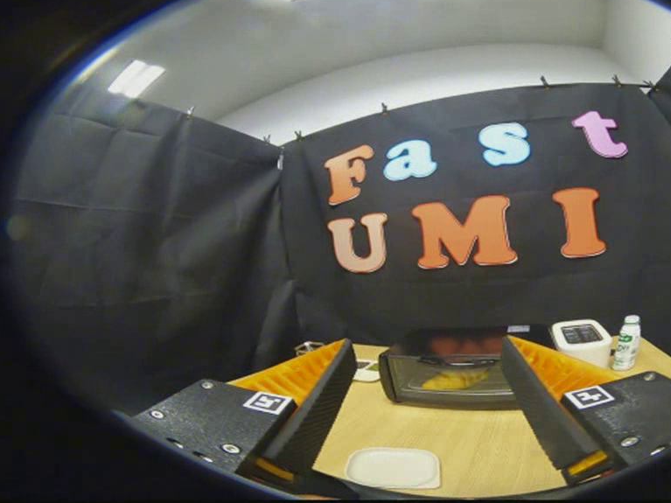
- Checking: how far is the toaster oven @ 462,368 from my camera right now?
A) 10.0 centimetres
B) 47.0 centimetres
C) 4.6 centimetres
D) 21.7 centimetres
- B
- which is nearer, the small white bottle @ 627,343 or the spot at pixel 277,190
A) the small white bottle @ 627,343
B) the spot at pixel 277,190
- A
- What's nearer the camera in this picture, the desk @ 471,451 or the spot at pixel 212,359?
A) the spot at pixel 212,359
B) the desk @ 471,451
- B
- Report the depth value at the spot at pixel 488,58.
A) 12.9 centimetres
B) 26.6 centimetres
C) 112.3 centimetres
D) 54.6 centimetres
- C
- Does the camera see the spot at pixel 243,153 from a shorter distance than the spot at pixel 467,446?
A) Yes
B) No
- B
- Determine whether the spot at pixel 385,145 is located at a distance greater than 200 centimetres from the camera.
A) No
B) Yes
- A
